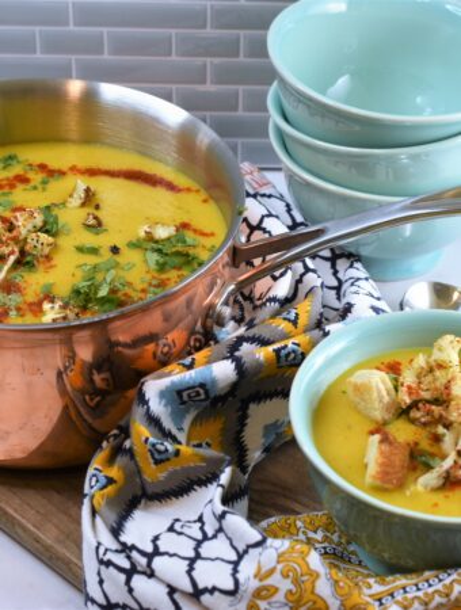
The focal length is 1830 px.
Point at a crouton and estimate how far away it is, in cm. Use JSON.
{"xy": [385, 461], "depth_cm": 81.1}
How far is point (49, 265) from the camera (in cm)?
96.4
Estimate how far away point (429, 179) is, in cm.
99.5
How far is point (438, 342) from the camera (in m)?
0.864
